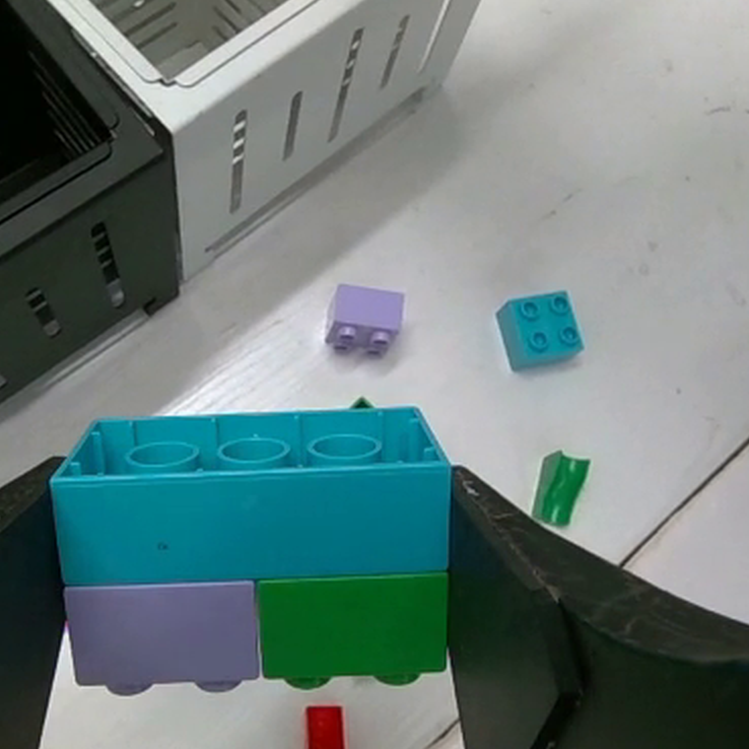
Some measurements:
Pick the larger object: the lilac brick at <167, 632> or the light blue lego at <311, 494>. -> light blue lego
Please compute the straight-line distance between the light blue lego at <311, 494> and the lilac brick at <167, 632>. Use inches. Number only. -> 1.4
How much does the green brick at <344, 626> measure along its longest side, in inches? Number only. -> 1.2
